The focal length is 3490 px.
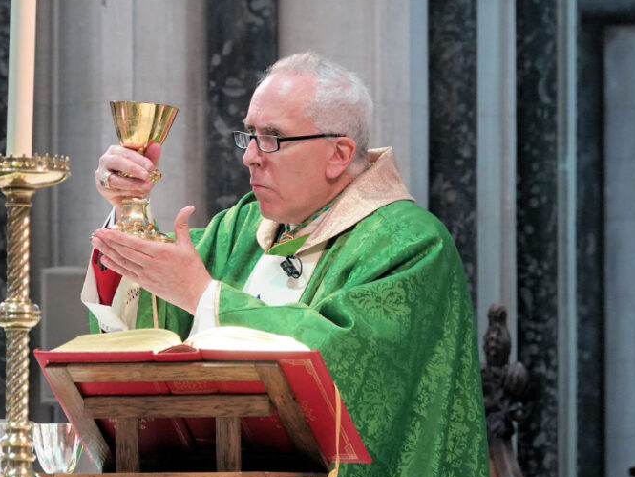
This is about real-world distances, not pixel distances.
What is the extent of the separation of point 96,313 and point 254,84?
4.78 m

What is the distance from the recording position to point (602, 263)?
21100 millimetres

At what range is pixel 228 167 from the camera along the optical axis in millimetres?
12499

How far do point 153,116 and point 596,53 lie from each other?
1509cm

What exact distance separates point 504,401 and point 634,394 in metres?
7.20

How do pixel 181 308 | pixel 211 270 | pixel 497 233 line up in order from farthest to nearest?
pixel 497 233, pixel 211 270, pixel 181 308

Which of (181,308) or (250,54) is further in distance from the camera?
(250,54)

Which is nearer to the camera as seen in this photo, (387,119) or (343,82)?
(343,82)

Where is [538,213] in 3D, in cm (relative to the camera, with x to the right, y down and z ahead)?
(106, -12, 1674)

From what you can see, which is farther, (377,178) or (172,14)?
(172,14)

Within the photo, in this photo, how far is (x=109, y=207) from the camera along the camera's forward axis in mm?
12755

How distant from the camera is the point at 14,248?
210 inches

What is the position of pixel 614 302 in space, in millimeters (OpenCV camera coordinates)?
(1784, 385, 20989)

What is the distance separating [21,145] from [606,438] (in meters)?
15.6

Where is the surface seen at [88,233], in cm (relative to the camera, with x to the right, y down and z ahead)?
(-84, -2, 1272)

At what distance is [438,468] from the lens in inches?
309

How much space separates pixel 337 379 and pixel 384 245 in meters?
0.77

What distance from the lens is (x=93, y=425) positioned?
6248 millimetres

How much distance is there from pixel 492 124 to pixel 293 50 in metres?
3.51

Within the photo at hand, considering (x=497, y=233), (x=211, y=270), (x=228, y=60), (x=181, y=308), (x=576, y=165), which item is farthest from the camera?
(x=576, y=165)

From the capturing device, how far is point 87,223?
1273 centimetres

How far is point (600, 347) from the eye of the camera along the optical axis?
68.7 ft

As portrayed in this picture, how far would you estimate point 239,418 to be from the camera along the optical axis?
6.01 meters
